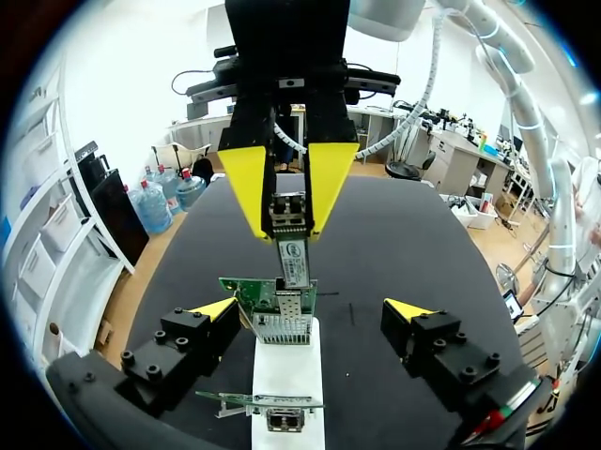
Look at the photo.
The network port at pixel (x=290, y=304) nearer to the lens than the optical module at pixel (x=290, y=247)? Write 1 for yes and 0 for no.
0
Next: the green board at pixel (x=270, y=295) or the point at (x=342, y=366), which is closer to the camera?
The green board at pixel (x=270, y=295) is nearer the lens.
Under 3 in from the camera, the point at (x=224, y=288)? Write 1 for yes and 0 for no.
0
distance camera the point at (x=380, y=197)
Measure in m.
It's roughly 0.477 m from the lens.
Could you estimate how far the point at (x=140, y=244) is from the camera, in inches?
47.5 in.
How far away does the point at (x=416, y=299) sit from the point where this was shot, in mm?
266 mm.
